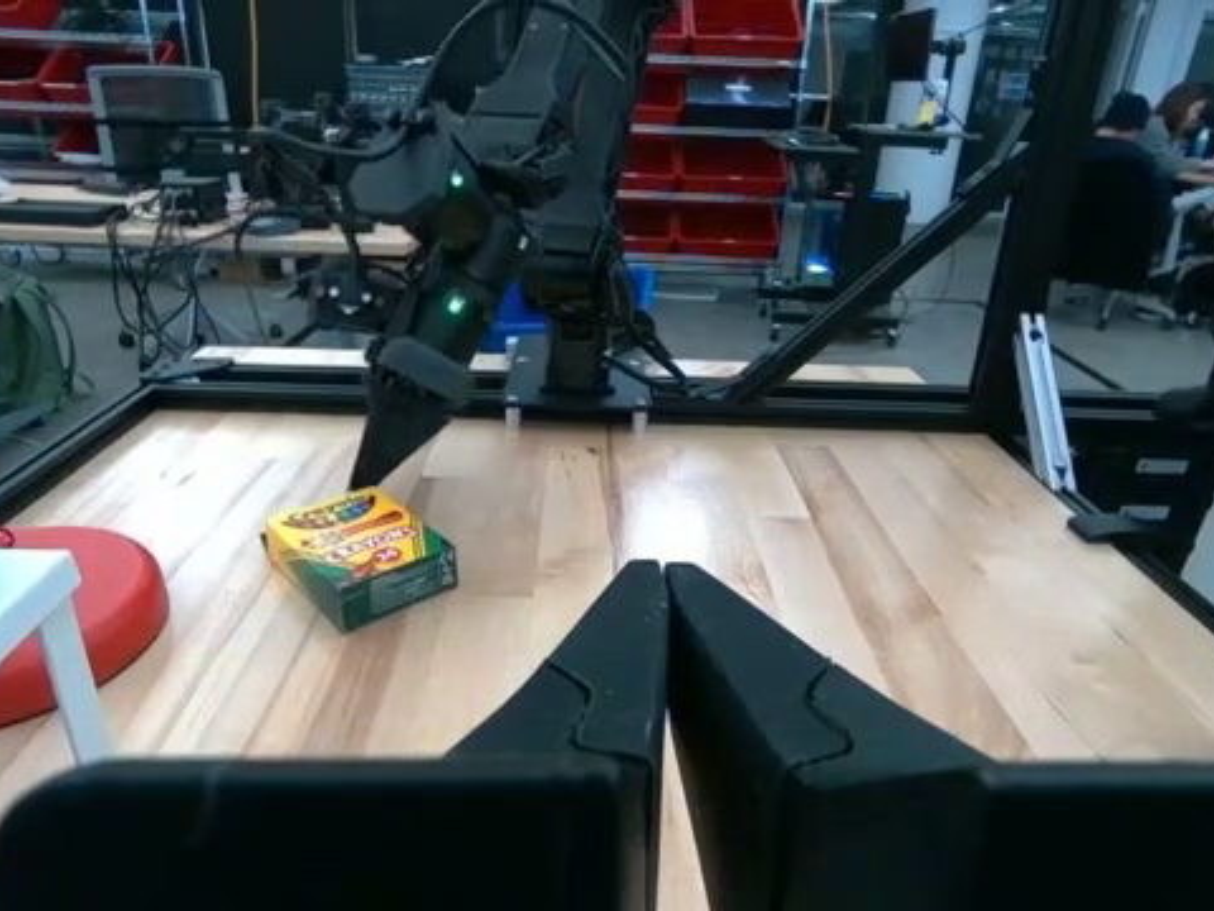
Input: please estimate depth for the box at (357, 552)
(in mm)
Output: 443
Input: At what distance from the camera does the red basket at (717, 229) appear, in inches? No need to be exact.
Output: 153
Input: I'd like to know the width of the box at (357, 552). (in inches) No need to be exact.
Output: 3
